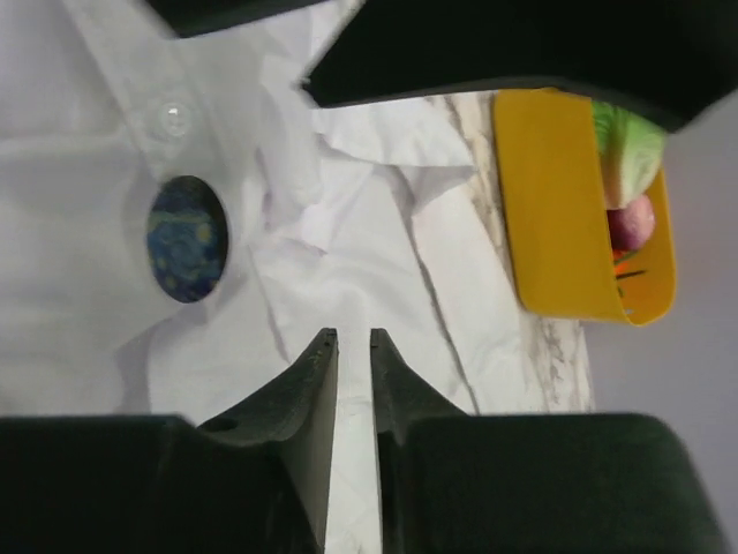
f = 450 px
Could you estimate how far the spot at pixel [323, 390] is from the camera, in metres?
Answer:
0.10 m
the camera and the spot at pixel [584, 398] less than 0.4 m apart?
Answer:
no
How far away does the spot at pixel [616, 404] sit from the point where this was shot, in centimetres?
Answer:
64 cm
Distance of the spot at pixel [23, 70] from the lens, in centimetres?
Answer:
16 cm
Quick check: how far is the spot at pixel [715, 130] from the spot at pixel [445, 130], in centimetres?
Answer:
37 cm
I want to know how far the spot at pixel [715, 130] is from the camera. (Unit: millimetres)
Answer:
522 mm
